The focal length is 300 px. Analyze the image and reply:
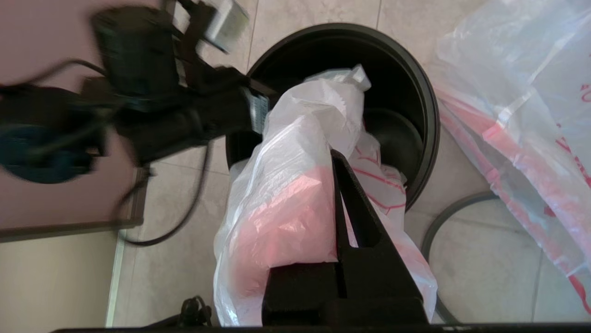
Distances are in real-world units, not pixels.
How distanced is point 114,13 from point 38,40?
588 mm

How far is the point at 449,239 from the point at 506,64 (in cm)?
27.9

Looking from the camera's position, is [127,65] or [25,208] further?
[25,208]

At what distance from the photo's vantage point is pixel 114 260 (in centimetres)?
96.6

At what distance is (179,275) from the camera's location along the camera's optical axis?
78.9 centimetres

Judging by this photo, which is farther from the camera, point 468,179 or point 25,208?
point 25,208

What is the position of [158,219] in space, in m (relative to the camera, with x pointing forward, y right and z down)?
(0.844, -0.393, 0.147)

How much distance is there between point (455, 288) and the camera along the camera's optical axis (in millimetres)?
493

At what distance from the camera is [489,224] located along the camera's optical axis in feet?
1.557

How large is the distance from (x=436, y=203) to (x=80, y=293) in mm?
1031

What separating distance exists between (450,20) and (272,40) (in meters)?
0.367

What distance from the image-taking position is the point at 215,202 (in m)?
0.745

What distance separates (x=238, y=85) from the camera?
11.82 inches

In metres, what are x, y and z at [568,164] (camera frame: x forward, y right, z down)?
(0.284, 0.261, -0.002)

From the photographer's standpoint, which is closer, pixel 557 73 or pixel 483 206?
pixel 557 73

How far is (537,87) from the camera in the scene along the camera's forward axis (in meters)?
0.375

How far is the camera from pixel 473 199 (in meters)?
0.482
